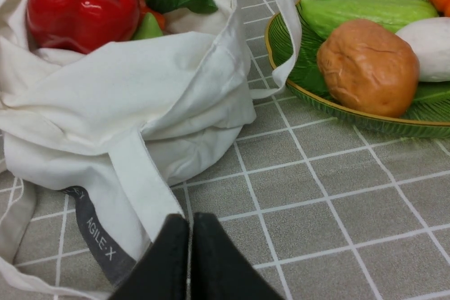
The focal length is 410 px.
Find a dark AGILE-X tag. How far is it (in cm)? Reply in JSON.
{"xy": [117, 263], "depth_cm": 24.6}
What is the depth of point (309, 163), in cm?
31.0
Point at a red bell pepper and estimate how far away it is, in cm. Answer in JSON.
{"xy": [82, 16], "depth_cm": 26.5}
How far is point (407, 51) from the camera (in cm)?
30.2
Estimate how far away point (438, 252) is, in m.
0.245
